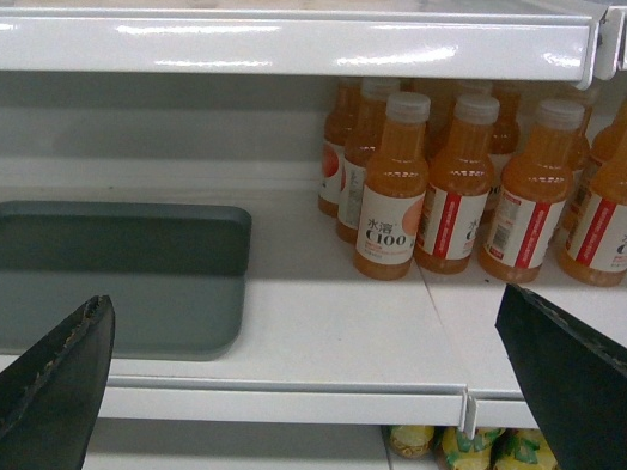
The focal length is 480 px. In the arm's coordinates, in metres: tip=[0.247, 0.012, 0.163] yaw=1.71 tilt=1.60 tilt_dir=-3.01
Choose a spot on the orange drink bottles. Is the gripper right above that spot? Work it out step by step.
Orange drink bottles: at (456, 197)
Where the gripper would land: below the picture
Error right in the picture ≈ 0.183 m
Error up in the picture ≈ 0.349 m
Picture right, in the arm's axes = (cos(yaw), sin(yaw)) = (cos(1.71), sin(1.71)) = (-0.139, 0.990)
Picture up, in the arm's axes = (-sin(yaw), cos(yaw)) = (-0.990, -0.139)
Move = error right * picture right + error up * picture up = 0.183 * (-0.139, 0.990) + 0.349 * (-0.990, -0.139) = (-0.371, 0.133) m
New position = tip + move = (0.247, 0.012) + (-0.371, 0.133) = (-0.124, 0.145) m
Distance to move = sqrt((-0.371)^2 + 0.133^2) = 0.394 m
Lined up (within 0.02 m)? 0.394 >= 0.02, so no
